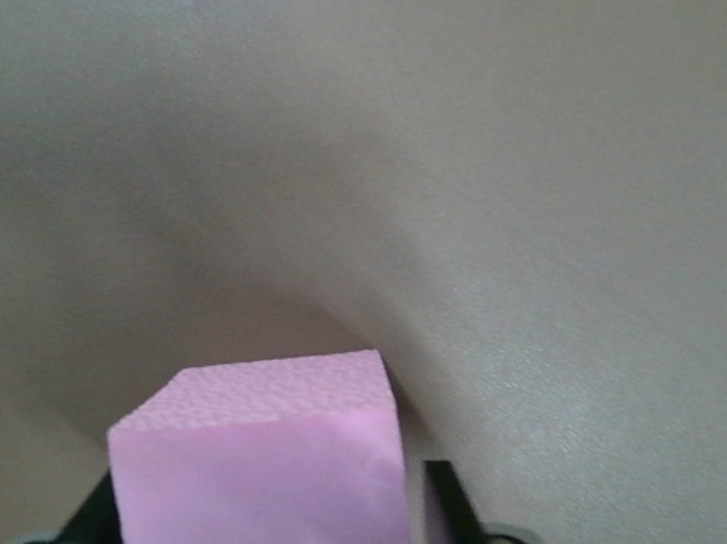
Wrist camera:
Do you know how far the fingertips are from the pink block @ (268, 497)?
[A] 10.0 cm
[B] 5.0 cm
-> B
